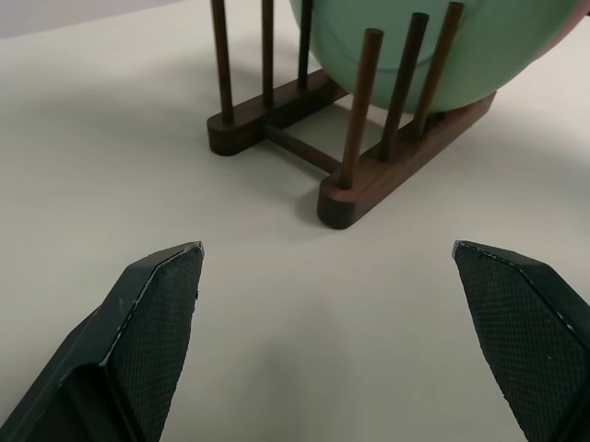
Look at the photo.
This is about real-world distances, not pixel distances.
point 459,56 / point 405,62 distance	45 mm
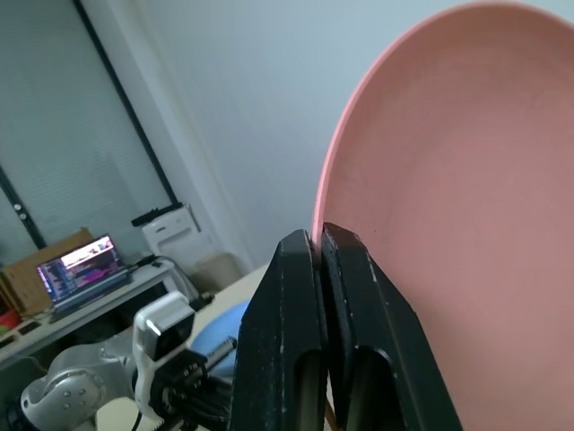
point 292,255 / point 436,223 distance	75 mm
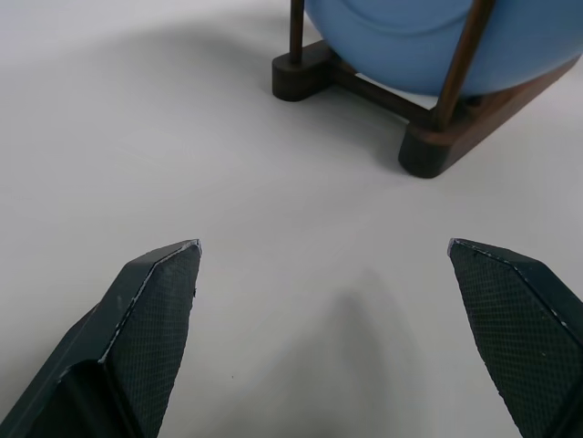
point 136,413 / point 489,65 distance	175 mm
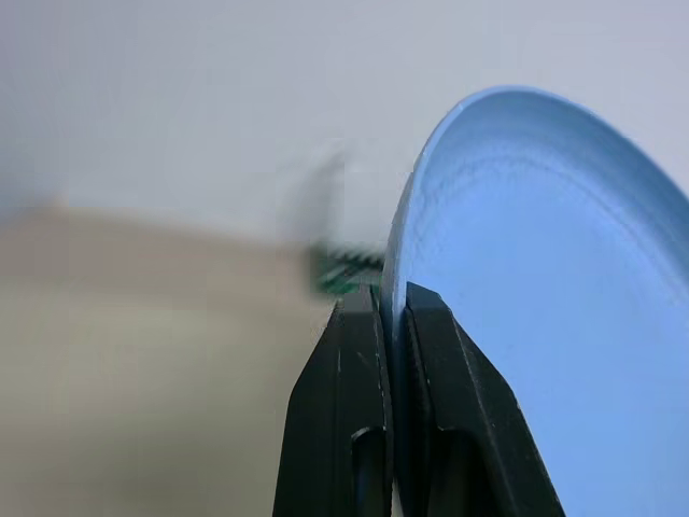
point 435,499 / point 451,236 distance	83 mm
